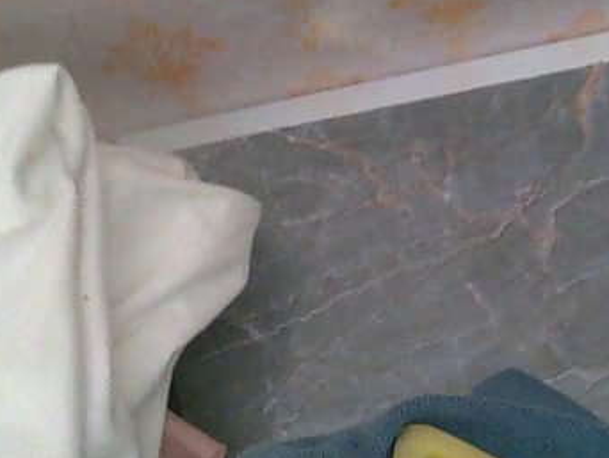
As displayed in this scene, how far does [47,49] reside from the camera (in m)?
0.335

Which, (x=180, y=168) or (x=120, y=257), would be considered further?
(x=180, y=168)

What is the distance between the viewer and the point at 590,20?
335 mm

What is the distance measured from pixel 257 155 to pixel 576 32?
0.564 ft

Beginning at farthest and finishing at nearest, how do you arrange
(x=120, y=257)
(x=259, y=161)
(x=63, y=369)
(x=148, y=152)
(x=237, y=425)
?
(x=259, y=161) → (x=237, y=425) → (x=148, y=152) → (x=120, y=257) → (x=63, y=369)

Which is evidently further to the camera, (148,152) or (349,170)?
(349,170)

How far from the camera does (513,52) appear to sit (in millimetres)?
342

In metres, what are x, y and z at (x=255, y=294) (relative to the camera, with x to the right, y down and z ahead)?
(-0.022, 0.030, 0.328)

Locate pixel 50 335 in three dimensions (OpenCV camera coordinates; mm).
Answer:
(-78, 33, 225)

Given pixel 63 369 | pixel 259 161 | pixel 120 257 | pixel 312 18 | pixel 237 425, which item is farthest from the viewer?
pixel 259 161

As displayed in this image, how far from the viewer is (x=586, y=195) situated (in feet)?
1.005

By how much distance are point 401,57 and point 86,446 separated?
0.230 meters

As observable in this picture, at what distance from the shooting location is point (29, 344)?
22.4cm

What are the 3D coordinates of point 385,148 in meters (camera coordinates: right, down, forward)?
(0.040, -0.039, 0.340)

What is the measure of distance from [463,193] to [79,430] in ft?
0.625

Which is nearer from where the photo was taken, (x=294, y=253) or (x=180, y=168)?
(x=180, y=168)

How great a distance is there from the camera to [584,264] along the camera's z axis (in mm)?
295

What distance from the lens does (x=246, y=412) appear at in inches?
12.14

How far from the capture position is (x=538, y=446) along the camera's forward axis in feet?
0.306

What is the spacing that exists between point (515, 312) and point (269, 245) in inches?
4.63

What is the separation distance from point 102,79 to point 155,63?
29mm

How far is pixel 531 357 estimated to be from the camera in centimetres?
28.7

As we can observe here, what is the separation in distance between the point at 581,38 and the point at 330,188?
14.7cm
